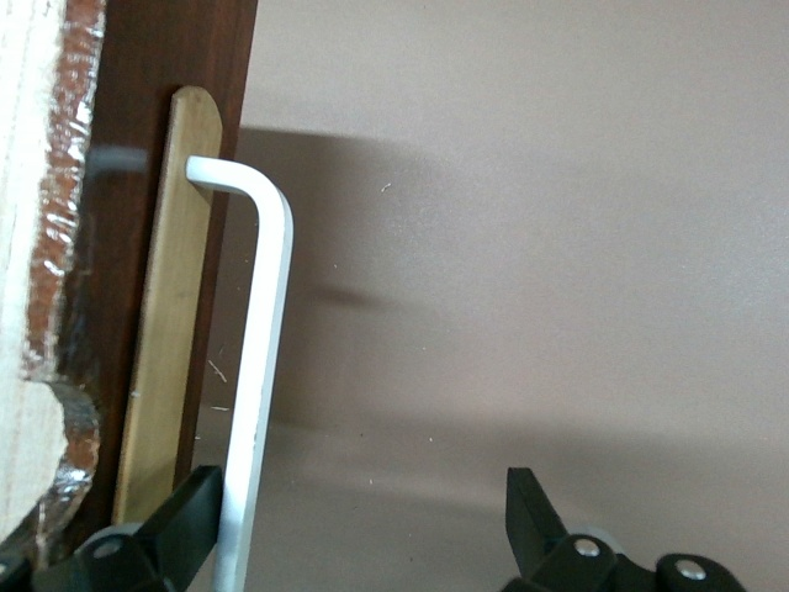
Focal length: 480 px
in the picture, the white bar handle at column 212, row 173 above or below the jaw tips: Above.
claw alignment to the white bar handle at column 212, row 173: 4.2 cm to the left and 10.1 cm up.
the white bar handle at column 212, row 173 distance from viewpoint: 13.4 cm.
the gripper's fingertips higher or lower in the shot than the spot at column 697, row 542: Higher.
